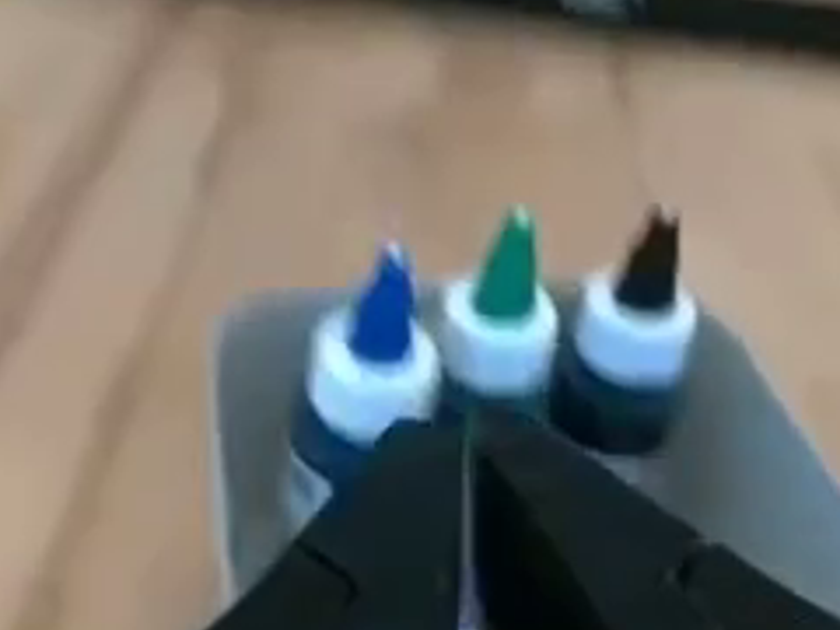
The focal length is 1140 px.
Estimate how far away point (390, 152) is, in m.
0.53
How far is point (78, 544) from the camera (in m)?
0.32
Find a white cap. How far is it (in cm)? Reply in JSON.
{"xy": [631, 344], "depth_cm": 26.8}
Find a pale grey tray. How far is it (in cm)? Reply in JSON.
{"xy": [747, 484], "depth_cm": 28.6}
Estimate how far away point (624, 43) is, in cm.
66.0
